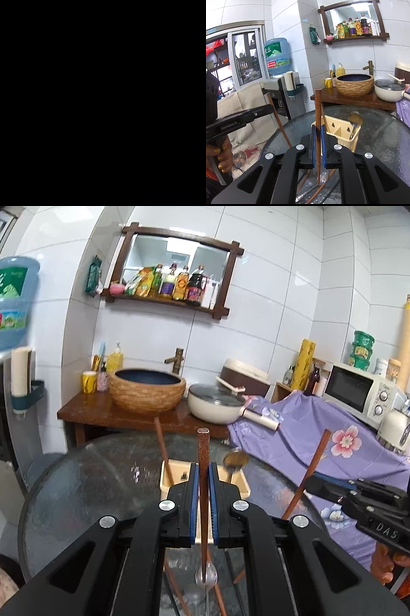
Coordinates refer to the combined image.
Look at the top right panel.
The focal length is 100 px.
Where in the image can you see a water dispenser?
(278,87)

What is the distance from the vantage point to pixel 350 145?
236mm

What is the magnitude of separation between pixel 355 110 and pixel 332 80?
60.9 cm

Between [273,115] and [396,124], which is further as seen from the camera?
[273,115]

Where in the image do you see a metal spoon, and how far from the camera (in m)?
(355, 118), 0.244 m

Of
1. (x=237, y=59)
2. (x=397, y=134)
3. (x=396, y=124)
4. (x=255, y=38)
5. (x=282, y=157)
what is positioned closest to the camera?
(x=282, y=157)

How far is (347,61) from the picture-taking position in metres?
1.053

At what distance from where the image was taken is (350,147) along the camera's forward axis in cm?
24.1

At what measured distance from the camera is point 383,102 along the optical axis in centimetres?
59.6

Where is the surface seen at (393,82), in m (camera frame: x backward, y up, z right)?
(-0.574, 0.160, 0.683)

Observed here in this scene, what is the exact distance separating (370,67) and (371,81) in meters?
0.251

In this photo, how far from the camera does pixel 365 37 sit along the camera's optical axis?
726 millimetres

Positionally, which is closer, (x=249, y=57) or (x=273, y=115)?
(x=249, y=57)

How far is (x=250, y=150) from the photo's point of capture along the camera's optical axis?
0.568 m

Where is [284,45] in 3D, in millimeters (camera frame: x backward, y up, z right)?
(-896, 576, -254)

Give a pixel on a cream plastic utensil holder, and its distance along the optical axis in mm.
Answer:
(342,133), 316 mm

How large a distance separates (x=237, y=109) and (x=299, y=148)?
1127mm

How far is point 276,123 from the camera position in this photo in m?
1.300

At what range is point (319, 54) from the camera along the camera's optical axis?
1.057 metres

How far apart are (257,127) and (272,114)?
0.274 metres
